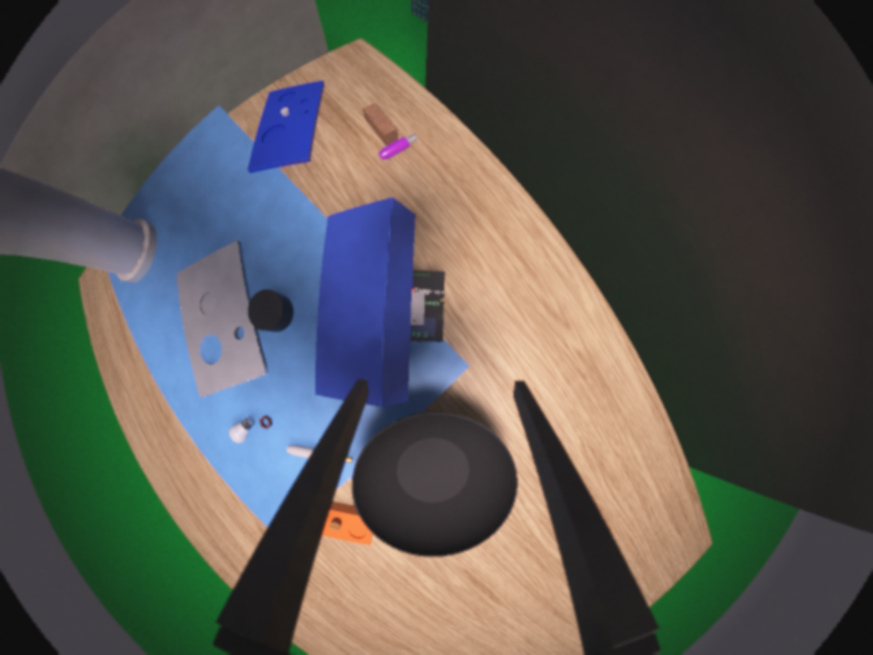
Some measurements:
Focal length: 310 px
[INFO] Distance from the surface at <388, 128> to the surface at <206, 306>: 28.8 cm
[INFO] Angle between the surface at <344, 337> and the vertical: 61°
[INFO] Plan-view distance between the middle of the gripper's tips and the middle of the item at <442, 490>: 10.6 cm
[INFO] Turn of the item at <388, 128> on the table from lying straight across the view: 57°
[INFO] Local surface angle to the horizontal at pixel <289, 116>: 5°
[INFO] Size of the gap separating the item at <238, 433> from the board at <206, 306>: 3.5 cm
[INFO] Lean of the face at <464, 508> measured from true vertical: 49°
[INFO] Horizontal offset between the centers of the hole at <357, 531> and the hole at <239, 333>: 24.3 cm
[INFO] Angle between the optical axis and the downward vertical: 5°
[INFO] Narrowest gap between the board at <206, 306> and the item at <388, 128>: 20.2 cm
